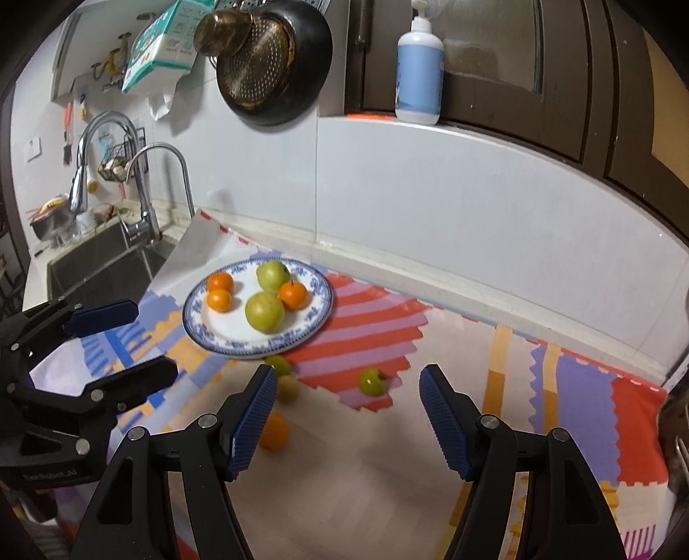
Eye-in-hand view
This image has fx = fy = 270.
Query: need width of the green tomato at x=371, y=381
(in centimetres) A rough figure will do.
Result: 3 cm.
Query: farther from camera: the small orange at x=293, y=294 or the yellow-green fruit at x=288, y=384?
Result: The small orange.
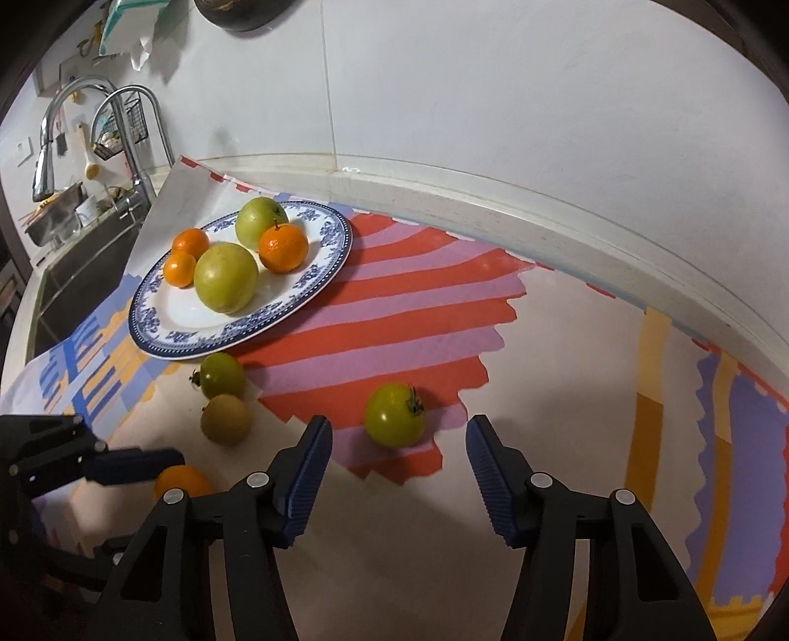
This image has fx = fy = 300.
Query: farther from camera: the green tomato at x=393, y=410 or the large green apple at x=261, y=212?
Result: The large green apple.
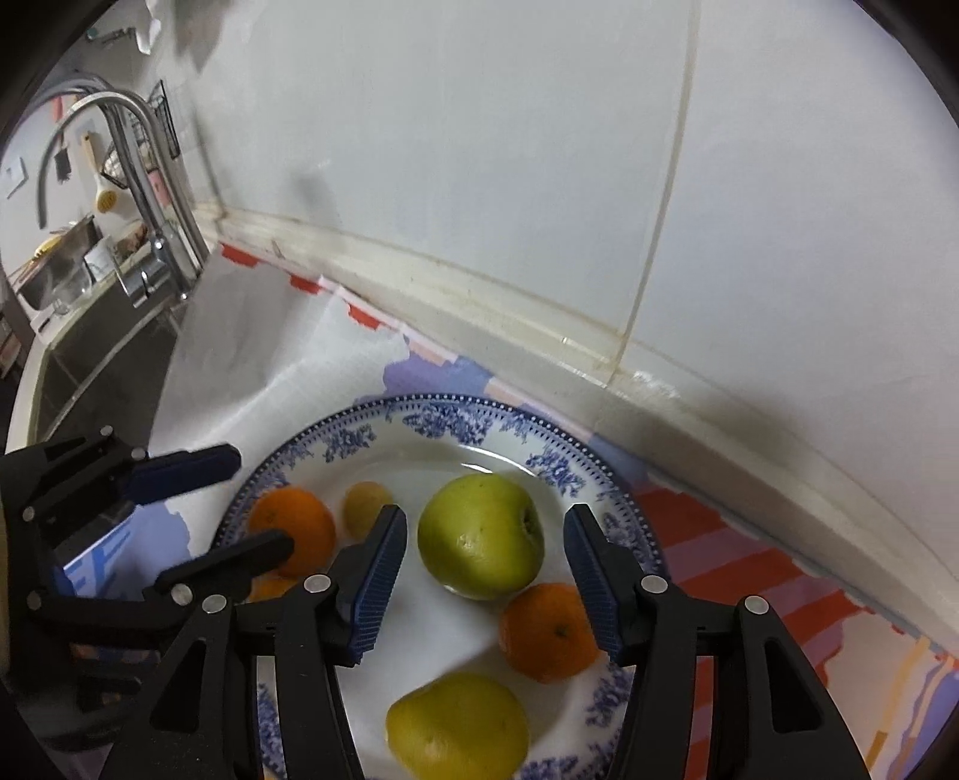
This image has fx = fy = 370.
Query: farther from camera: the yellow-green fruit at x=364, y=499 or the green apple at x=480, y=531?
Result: The yellow-green fruit.
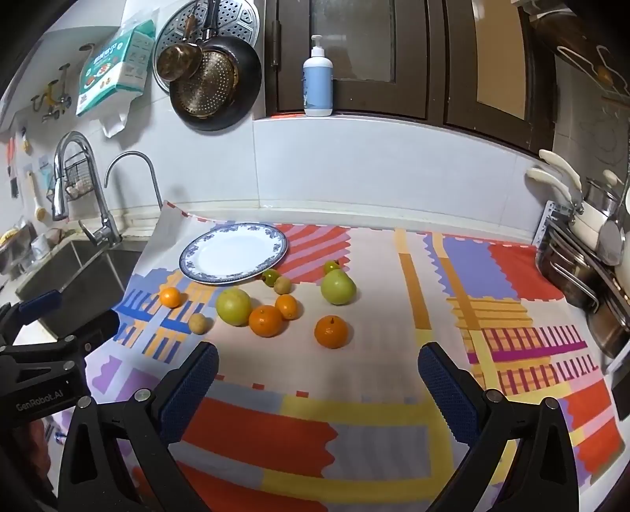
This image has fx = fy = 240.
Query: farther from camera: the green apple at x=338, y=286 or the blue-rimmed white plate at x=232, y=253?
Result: The blue-rimmed white plate.
